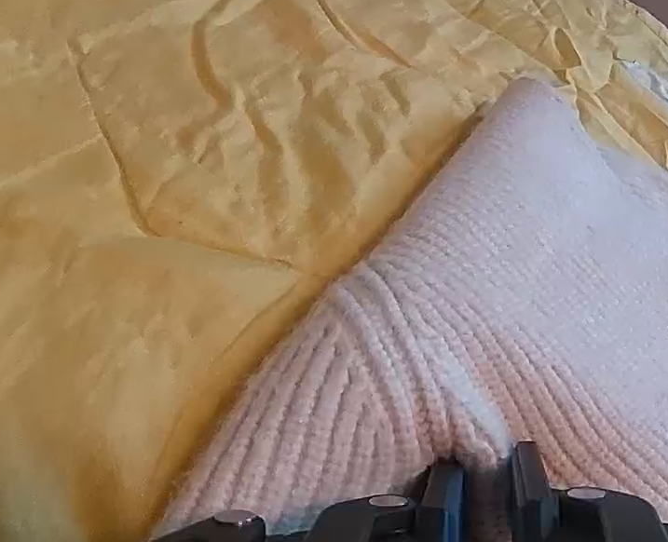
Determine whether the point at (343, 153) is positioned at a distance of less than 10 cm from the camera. no
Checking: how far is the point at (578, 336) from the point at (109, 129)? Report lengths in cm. 14.5 cm
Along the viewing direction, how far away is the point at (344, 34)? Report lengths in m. 0.286 m
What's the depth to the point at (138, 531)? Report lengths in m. 0.125 m
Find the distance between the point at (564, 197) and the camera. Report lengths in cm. 20.8 cm
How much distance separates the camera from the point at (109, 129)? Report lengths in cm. 19.9 cm
